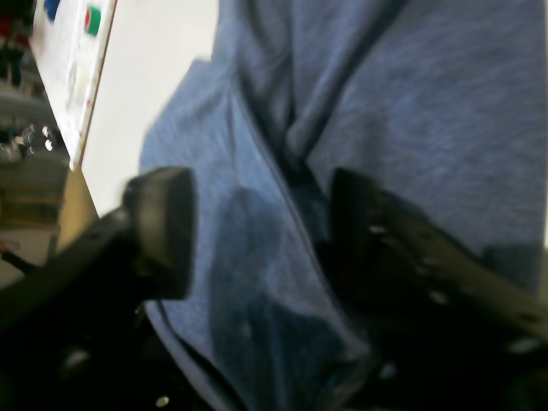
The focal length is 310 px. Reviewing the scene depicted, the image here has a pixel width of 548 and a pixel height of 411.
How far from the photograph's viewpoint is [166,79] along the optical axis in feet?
1.087

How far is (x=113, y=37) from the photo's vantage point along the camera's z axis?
1.541 ft

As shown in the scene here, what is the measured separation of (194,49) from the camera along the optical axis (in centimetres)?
29.4

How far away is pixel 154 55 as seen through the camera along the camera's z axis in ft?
1.175

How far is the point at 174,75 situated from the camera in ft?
1.047

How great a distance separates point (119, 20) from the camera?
45.9 centimetres

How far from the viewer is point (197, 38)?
0.960 feet

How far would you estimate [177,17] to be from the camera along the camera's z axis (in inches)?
12.83

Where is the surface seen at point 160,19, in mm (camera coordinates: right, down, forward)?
(-129, -211, 356)

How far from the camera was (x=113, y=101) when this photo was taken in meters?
0.450

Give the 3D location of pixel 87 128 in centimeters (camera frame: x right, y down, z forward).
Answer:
(-31.7, -13.1, 53.4)
